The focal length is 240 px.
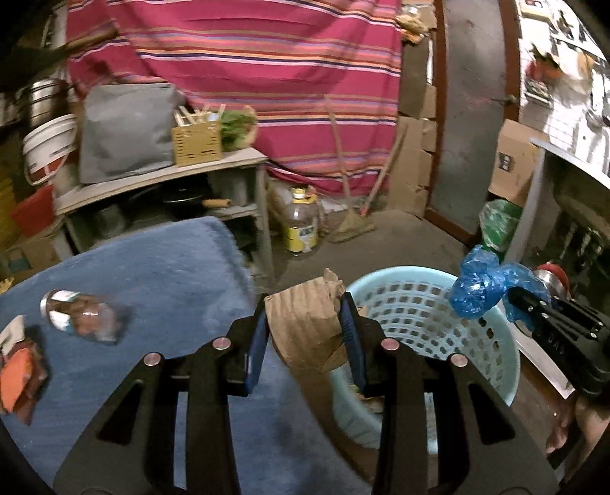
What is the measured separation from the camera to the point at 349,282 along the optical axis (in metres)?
1.03

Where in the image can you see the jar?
(84, 316)

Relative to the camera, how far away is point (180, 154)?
62.5 centimetres

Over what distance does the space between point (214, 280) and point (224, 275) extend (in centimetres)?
2.1

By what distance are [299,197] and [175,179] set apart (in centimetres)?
53.4

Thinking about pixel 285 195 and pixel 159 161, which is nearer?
pixel 159 161

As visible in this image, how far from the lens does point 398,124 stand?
4.376ft

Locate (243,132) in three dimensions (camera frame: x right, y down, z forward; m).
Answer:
(-0.240, -0.427, 0.821)

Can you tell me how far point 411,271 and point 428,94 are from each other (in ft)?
4.78

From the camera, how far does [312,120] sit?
1.13 meters

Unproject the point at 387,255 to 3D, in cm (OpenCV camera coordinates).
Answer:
(43.3, 6.7, 119.0)

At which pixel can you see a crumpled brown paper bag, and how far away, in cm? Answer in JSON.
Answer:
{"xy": [305, 327], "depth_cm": 9.7}

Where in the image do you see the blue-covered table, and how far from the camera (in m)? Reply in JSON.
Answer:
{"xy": [163, 274], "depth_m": 0.287}

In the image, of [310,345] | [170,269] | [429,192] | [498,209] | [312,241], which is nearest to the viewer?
[310,345]

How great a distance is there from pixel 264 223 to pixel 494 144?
50.32 inches

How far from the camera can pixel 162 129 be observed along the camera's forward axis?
1.936ft

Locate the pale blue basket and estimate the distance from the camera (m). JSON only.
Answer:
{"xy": [492, 342], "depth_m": 0.221}

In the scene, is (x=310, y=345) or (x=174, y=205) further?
(x=174, y=205)

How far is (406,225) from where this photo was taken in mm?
1459

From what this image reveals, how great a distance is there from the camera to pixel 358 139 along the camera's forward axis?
4.199 feet

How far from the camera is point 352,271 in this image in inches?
42.95
